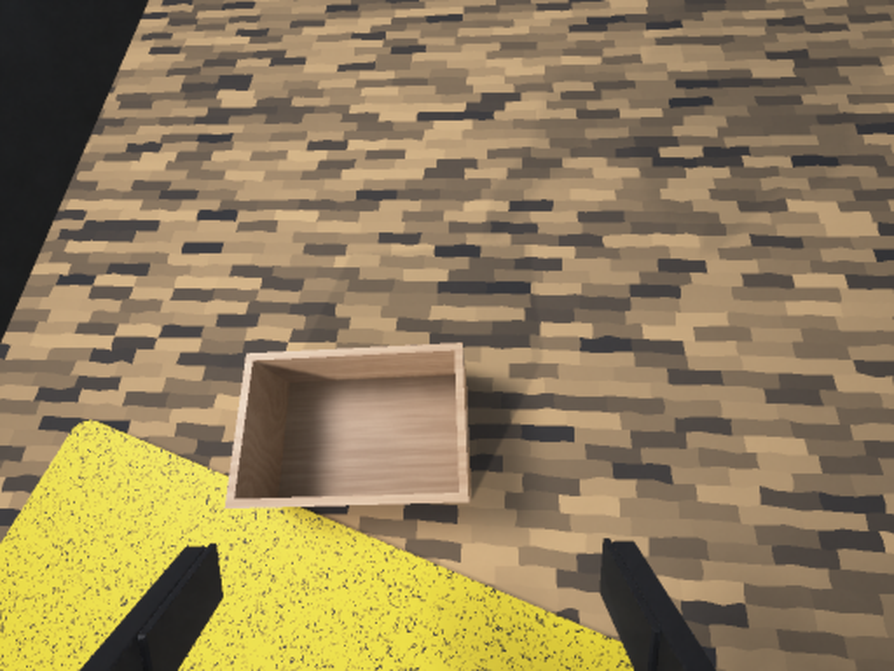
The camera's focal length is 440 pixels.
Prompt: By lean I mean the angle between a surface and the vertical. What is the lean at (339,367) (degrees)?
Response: 0

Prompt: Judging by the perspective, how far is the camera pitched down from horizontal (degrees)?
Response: 69

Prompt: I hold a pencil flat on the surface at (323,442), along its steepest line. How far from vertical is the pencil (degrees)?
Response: 90

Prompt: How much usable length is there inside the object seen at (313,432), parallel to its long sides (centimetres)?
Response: 9.3

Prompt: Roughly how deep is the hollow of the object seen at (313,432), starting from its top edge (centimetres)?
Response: 4.2

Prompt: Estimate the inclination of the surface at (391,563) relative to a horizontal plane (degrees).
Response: 0

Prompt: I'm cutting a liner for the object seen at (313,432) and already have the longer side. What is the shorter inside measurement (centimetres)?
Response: 6.0

